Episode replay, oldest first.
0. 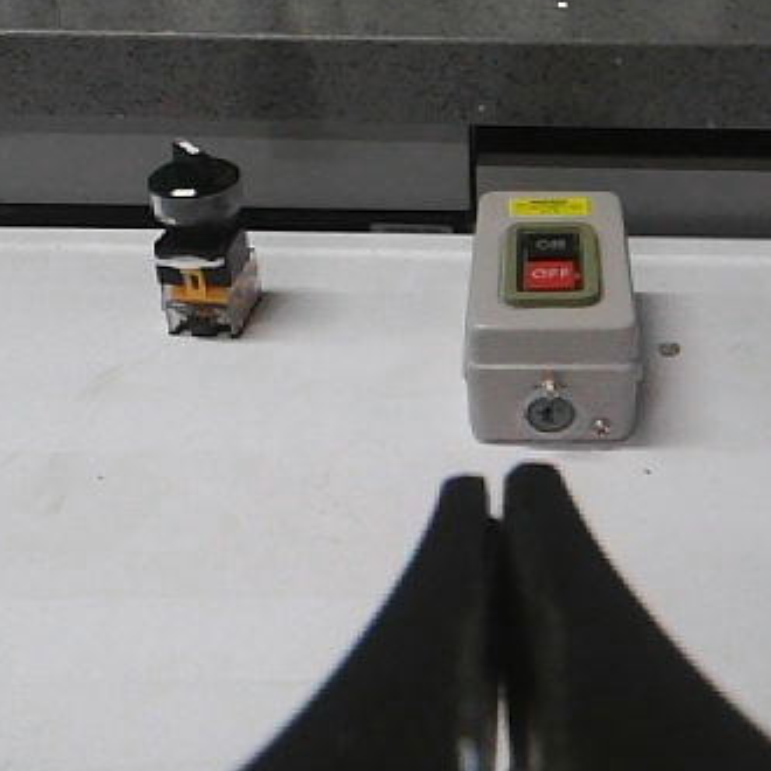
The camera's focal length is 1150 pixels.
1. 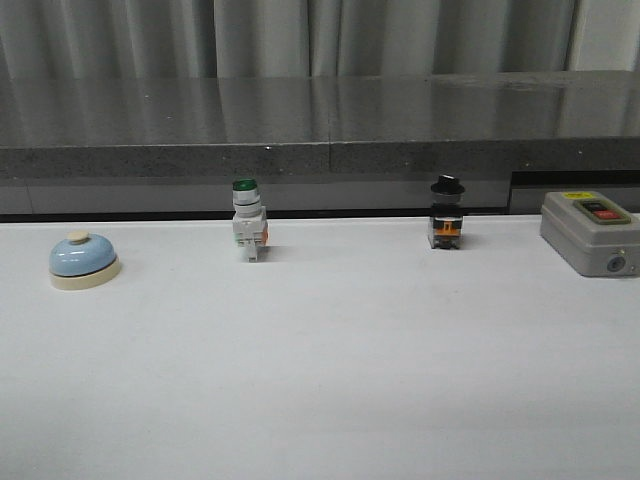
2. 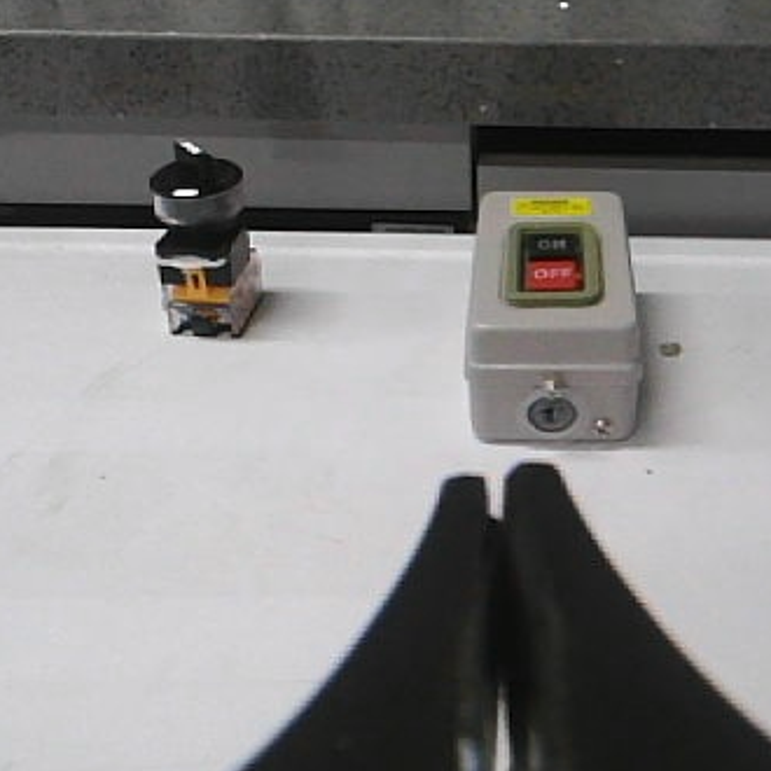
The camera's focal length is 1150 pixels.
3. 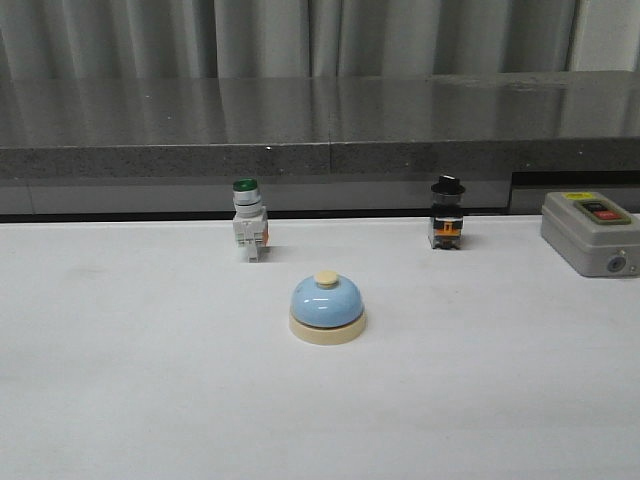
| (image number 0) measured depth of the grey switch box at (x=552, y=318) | 375mm |
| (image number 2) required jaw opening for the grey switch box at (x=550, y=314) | 57mm |
